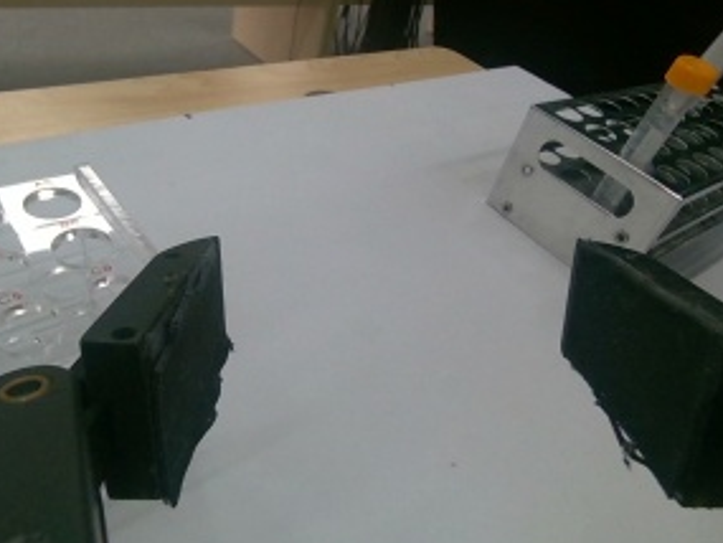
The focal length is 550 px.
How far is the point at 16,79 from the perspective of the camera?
5.356 ft

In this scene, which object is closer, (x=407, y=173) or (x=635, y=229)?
(x=635, y=229)

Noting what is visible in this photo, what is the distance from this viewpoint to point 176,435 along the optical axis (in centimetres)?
7.6

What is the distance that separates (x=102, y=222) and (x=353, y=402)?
12.3 cm

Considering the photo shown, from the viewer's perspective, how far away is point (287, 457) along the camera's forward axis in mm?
208

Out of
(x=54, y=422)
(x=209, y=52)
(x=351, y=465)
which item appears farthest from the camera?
(x=209, y=52)

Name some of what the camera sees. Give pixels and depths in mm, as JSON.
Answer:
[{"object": "little", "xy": [655, 123], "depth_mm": 294}]

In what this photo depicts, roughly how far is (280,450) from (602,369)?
0.476ft

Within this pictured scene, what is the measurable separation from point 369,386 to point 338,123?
240 mm

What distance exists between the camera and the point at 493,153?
439mm

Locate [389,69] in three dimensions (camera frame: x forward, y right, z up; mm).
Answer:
(576, 29, 211)

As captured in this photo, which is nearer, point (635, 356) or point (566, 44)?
point (635, 356)

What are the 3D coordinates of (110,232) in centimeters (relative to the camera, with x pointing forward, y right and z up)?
(17.1, -8.0, 1.2)

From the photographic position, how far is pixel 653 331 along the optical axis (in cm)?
8.2

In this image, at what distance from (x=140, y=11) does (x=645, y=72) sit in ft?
6.61

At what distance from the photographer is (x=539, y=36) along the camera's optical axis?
4.012 feet

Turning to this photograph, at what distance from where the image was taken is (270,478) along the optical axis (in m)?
0.20

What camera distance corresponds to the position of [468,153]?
430mm
